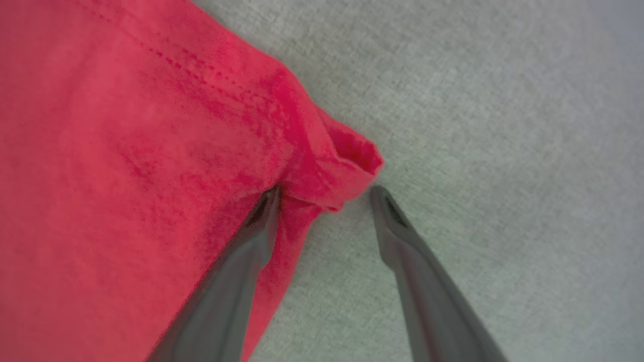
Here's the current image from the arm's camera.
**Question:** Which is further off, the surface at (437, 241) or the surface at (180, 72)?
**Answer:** the surface at (437, 241)

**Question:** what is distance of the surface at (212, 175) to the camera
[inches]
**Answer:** 3.3 inches

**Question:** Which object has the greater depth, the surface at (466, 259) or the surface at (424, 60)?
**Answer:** the surface at (466, 259)

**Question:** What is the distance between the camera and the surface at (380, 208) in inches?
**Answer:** 3.3 inches

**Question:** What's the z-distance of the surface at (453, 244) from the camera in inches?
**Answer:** 4.0 inches

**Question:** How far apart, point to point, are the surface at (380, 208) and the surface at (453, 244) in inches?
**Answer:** 1.7 inches

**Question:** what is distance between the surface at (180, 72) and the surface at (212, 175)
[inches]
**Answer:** 1.3 inches

